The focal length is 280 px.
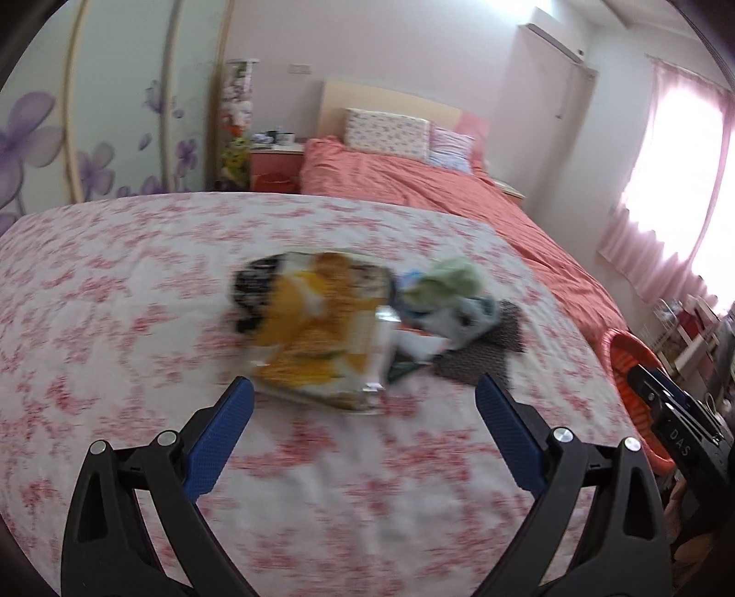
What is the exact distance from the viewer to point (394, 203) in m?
1.213

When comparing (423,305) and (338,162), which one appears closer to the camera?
(423,305)

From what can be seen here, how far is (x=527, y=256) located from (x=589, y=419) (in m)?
1.107

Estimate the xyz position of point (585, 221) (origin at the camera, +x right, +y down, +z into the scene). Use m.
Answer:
(2.252, -0.812, 2.192)

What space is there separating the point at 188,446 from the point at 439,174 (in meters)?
2.111

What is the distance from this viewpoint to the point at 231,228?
1.092 ft

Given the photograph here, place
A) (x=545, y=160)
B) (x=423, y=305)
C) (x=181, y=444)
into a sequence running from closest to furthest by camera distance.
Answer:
1. (x=181, y=444)
2. (x=423, y=305)
3. (x=545, y=160)

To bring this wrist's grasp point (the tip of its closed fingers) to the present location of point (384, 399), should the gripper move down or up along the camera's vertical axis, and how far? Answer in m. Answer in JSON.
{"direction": "down", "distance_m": 0.037}

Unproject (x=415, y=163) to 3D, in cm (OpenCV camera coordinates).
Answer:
(36.9, -102.9, 194.0)

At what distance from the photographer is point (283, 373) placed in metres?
0.168

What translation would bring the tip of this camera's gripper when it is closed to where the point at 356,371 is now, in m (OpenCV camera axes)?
(-0.006, 0.008, 0.037)

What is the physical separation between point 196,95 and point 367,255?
6.751 ft

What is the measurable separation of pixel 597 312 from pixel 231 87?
8.656ft

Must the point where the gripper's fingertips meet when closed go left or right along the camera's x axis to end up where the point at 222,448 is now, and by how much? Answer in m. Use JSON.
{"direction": "left", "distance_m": 0.046}

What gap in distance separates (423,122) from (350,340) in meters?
2.335

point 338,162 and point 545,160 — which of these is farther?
point 545,160

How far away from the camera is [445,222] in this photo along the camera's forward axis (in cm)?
47.8

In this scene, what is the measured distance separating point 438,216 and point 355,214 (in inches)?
6.38

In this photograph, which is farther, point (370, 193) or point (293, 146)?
point (293, 146)

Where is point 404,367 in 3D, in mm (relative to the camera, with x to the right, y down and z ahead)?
(31, 54, 223)

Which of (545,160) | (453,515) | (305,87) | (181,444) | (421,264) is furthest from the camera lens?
(545,160)

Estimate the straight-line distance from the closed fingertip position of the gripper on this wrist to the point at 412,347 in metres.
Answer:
0.067

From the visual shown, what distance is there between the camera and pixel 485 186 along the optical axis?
6.334 ft

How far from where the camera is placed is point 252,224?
350mm

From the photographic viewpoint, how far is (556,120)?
209.8 cm

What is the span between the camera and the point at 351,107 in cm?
186.6

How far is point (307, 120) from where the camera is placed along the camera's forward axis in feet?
6.475
